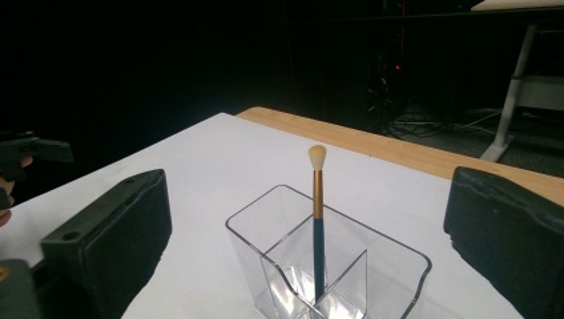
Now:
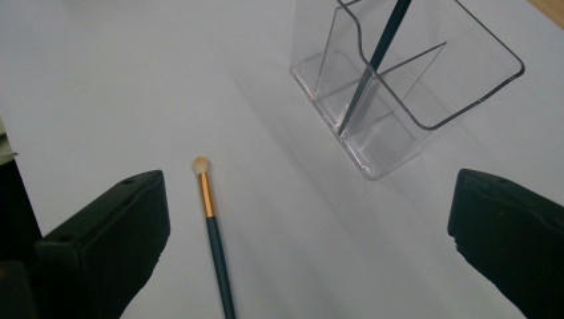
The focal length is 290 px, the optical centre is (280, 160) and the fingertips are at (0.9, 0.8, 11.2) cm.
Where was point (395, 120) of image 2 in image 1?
out of view
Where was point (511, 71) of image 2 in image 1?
[422, 266]
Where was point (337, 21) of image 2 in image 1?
[266, 268]
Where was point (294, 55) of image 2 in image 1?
[252, 292]
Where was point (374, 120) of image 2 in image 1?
out of view
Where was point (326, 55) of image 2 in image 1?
[271, 291]
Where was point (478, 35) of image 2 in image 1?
[383, 241]
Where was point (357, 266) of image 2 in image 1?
out of view
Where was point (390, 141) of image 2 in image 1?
out of view
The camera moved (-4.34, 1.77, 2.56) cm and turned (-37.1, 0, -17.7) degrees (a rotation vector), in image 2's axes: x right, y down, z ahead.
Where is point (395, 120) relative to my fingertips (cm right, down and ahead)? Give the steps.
Same point in image 1: out of view, so can't triangulate
Depth by eye ≈ 16.0 cm
Right of the camera = (x - centre x) × depth / focal length = (395 - 280) × 16.0 / 290 = 6.3 cm
Down from the camera = (y - centre y) × depth / focal length = (120 - 160) × 16.0 / 290 = -2.2 cm
Offset = (right, down, depth) - fingertips = (6.3, -2.2, 16.0) - (0.9, 0.8, 11.2) = (5.4, -3.0, 4.8) cm
Between the fingers? no
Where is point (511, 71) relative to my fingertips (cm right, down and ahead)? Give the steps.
Same point in image 1: (422, 266)
Lens distortion: small
Without the rotation = (422, 266) rotated by (37.1, 0, 17.7) degrees = (405, 111)
Shift in x = 405 - 511 = -106 px
Pixels from centre = 405 - 280 = 125 px
Depth = (focal length × move right - pixels from centre × move ahead) / shift = (290 × (-4.34) - 125 × 2.56) / (-106) = (-1258.6 - 320) / (-106) = -1578.6 / (-106) = 14.9 cm
Right of the camera ≈ 12.0 cm
Down from the camera ≈ -4.7 cm
Offset = (right, down, depth) - fingertips = (12.0, -4.7, 14.9) - (0.9, 0.8, 11.2) = (11.1, -5.5, 3.7) cm
Between the fingers? no
